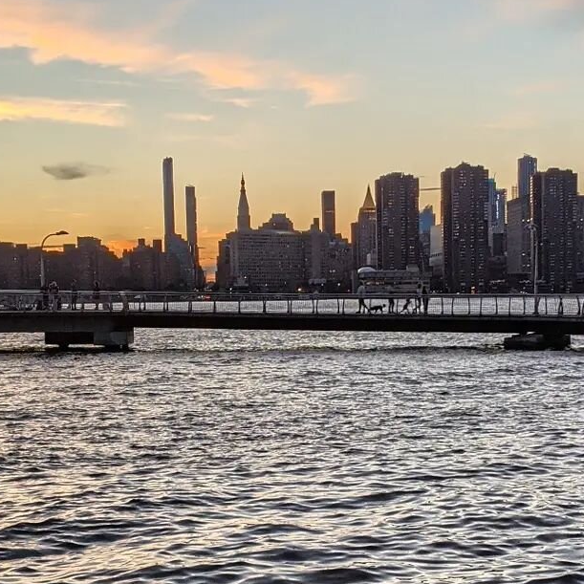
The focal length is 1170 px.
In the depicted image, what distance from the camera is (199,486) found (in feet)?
87.4

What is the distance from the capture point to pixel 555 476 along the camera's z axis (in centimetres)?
2721

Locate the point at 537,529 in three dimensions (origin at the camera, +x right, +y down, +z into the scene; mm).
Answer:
(4387, 4239, 20452)

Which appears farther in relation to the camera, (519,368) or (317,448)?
(519,368)

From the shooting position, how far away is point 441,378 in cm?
6307

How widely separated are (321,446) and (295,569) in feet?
54.6

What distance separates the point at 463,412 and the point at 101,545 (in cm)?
2624

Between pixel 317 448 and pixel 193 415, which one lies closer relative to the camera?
pixel 317 448

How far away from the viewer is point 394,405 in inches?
1877

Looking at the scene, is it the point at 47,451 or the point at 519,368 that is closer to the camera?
the point at 47,451

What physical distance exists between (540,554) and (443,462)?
1187cm

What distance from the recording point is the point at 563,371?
66.4 meters

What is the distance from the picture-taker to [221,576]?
1717 cm

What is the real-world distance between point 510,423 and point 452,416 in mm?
3664

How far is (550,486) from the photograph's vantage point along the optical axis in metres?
25.6

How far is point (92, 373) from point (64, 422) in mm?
30111

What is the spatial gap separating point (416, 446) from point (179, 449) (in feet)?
22.7

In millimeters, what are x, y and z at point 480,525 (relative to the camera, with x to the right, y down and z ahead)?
(3437, 4263, 20945)

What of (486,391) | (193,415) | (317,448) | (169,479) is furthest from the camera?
(486,391)

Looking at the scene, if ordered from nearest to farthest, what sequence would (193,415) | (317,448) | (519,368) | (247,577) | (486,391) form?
(247,577)
(317,448)
(193,415)
(486,391)
(519,368)

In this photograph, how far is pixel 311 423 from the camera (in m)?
41.0

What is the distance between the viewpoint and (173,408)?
1899 inches

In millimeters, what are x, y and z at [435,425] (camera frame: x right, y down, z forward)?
(4902, 4593, 39484)
